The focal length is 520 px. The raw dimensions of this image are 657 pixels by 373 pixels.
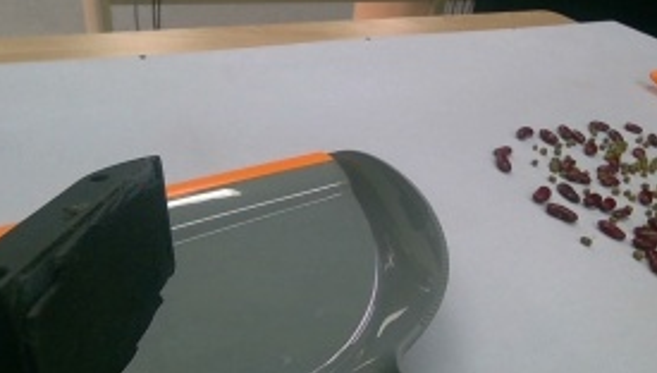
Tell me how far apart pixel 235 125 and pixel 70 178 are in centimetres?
9.7

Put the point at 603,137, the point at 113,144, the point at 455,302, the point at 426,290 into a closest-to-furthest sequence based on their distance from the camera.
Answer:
the point at 426,290
the point at 455,302
the point at 113,144
the point at 603,137

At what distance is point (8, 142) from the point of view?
28.3 cm

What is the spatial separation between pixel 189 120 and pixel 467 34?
0.335 meters

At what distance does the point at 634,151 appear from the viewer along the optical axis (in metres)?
0.355

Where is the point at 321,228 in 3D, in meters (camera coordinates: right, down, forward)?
(-0.003, 0.020, 0.250)

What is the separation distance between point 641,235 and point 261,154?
0.714 feet

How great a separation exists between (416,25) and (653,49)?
11.32 inches

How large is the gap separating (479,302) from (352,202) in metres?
0.081

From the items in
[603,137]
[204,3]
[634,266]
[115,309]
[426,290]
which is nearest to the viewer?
[115,309]

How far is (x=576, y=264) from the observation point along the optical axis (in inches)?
9.94

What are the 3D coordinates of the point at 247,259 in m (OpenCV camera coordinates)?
(-0.034, 0.031, 0.228)

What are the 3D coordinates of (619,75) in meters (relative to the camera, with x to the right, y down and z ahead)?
(0.291, -0.111, 0.490)

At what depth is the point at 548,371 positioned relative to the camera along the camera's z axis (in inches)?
7.81

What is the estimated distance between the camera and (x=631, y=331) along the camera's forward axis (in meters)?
0.220

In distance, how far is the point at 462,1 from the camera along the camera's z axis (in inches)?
70.95

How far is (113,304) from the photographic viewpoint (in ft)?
0.244

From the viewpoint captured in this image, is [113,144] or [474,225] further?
[113,144]

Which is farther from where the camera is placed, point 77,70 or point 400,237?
point 77,70

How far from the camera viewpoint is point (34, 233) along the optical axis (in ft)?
0.222

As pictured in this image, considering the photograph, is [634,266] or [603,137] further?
[603,137]

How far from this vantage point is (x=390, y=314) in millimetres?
203

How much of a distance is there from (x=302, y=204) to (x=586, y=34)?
1.669 feet
